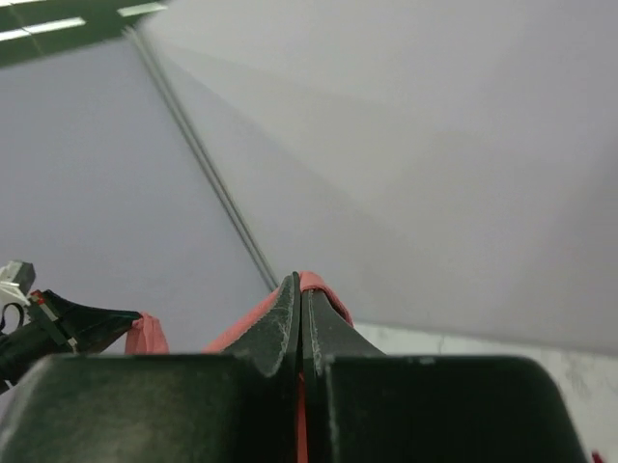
Question: Tell me the distance from the viewpoint to the spot at <269, 335>. Use a full sentence.
Answer: Relative to the camera, the spot at <269, 335> sits at a depth of 8.8 cm.

Question: Estimate how far from the lens the spot at <297, 265> is. Use a full sentence.
Answer: Measured from the camera, the spot at <297, 265> is 109.7 cm away.

Question: How far away from the viewer does the spot at <442, 381> sit? Use a full sentence.
Answer: The picture puts the spot at <442, 381> at a depth of 3.3 cm.

Question: What is the distance between the camera and the spot at <38, 85>? Use a full sentence.
Answer: Relative to the camera, the spot at <38, 85> sits at a depth of 76.4 cm.

Question: I need the actual distance from the spot at <297, 265> to the spot at <442, 381>, not the on-screen one. Use a full sentence.
Answer: The distance from the spot at <297, 265> to the spot at <442, 381> is 106.8 cm.

Question: Farther one, the spot at <509, 224> or the spot at <561, 157>? Use a full sentence.
Answer: From the camera's viewpoint, the farther of the spot at <509, 224> and the spot at <561, 157> is the spot at <509, 224>.

